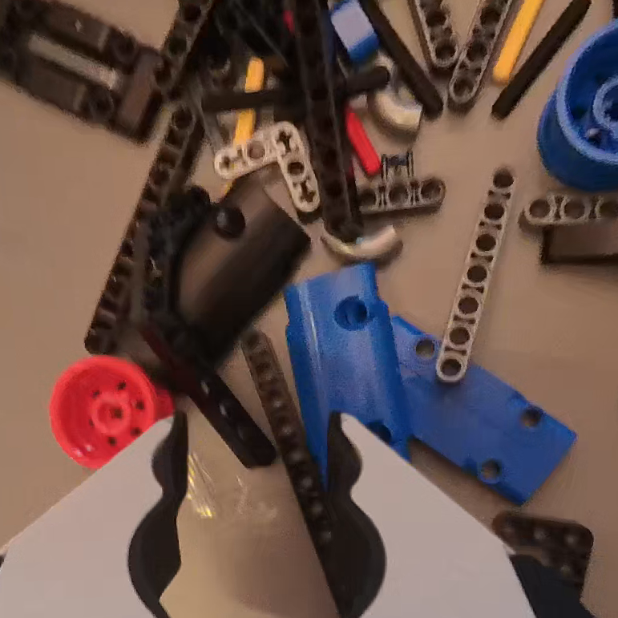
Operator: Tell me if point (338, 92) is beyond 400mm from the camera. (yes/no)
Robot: no
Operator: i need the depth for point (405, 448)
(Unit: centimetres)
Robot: It's 17.0cm away.
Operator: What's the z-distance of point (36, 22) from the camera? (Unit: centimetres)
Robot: 20.4cm, roughly.
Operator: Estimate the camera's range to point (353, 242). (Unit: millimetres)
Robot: Close to 181mm.
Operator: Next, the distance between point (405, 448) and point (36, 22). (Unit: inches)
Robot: 6.2in
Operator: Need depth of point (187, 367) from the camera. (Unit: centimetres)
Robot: Roughly 17.1cm.
